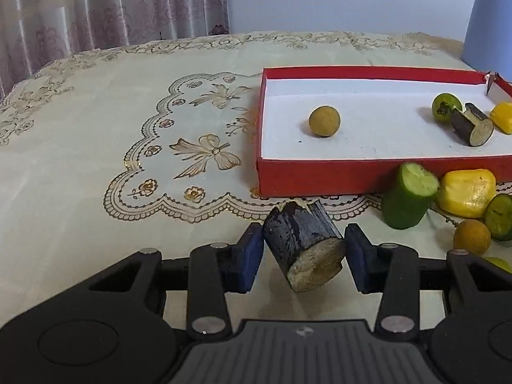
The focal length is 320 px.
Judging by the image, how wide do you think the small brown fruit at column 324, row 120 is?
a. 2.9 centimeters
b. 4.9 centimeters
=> a
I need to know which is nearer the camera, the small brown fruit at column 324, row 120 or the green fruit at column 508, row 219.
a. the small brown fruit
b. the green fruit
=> b
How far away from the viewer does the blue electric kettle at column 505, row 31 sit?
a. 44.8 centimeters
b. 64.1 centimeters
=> a
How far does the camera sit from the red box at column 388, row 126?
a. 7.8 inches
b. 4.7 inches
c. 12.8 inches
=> c
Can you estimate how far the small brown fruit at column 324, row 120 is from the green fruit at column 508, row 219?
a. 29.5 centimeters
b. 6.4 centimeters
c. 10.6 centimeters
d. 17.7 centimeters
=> d
